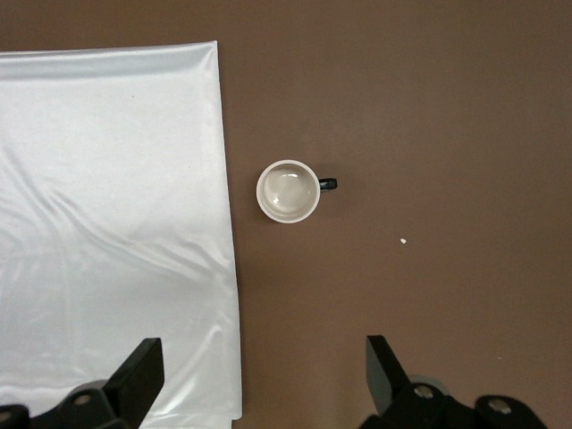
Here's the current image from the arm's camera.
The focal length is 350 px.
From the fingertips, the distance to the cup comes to 44 cm.
